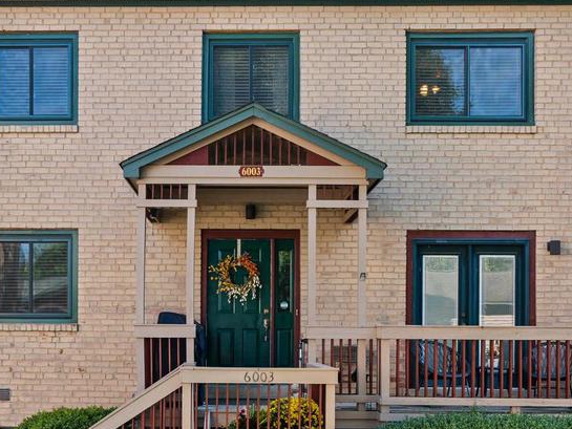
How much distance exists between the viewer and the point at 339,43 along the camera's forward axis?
11539 millimetres

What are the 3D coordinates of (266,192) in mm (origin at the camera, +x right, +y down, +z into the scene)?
(-283, -267, 10520)

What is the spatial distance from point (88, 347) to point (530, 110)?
7.05 m

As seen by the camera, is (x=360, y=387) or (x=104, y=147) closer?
(x=360, y=387)

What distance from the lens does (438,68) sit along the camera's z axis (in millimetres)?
11658

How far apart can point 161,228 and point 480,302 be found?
4628 millimetres

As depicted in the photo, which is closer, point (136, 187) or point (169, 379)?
point (169, 379)

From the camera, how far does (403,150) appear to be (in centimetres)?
1134

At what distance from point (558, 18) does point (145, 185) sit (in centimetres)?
634

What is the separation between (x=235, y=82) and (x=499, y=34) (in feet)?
12.4

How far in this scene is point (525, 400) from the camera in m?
9.04

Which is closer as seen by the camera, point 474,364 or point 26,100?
point 474,364

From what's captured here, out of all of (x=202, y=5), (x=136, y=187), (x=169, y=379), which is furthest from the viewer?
(x=202, y=5)

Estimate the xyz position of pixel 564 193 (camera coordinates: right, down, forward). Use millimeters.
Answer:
(3851, -246, 11398)

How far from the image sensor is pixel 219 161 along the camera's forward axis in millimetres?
9751

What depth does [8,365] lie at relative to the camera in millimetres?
10626

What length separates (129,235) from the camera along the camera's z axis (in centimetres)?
1096

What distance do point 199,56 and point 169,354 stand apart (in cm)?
433

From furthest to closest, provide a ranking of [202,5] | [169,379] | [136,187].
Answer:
[202,5] > [136,187] > [169,379]

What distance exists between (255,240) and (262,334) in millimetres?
1328

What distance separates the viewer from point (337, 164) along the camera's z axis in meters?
9.84

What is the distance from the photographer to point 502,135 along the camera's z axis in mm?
11467

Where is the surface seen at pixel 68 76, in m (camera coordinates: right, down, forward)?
(-3.12, -1.95, 11.32)
